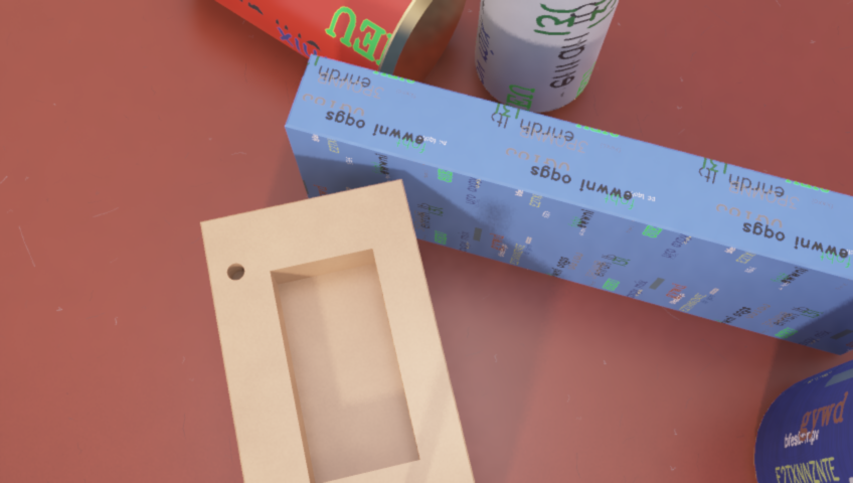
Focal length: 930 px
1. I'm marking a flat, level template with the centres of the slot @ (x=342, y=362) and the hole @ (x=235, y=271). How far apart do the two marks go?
4.8 centimeters
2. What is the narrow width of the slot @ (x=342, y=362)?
3.5 centimeters
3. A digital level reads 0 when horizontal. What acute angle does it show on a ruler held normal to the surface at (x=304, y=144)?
0°
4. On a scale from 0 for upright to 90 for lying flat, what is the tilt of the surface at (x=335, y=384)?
90°
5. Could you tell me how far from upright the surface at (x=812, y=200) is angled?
90°
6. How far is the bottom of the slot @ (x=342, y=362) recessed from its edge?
1.8 centimeters
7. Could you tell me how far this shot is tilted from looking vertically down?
17°
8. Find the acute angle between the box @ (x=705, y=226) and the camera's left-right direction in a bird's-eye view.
16°
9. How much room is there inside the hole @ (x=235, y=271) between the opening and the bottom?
1.0 centimeters
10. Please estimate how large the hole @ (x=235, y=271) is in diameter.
0.6 centimeters
